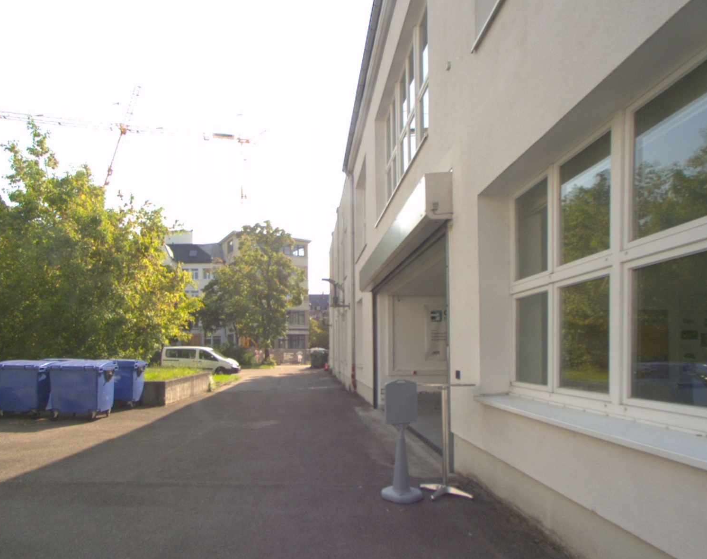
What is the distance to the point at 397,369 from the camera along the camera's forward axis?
11.6m

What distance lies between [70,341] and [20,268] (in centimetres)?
308

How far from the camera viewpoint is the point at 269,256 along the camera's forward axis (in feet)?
144

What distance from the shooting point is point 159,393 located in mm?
11201

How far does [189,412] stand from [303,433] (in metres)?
4.29

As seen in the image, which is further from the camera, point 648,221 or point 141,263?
point 141,263

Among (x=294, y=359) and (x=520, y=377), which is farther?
(x=294, y=359)

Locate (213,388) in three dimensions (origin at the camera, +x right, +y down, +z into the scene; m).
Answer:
(-5.79, 4.44, 16.66)

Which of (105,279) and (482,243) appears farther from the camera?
(105,279)

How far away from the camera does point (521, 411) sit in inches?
170

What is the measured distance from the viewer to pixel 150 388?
11.2 metres

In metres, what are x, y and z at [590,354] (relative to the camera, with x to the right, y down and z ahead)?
(2.84, 0.96, 5.58)

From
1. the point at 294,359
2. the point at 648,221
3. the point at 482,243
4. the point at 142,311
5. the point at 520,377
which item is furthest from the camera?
the point at 294,359

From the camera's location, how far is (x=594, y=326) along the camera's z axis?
18.4 ft

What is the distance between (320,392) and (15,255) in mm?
11881

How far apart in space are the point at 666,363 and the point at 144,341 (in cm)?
1576

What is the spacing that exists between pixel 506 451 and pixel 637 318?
6.50 ft

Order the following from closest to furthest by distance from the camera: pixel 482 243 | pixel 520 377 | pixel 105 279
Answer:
1. pixel 520 377
2. pixel 482 243
3. pixel 105 279

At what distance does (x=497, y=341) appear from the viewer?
15.1 ft

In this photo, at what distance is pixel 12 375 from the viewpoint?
27.5ft

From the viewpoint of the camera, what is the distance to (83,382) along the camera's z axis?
8.52 m

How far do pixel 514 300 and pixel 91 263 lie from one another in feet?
44.8

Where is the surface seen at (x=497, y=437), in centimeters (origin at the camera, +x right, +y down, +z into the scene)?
(133, 149, 404)
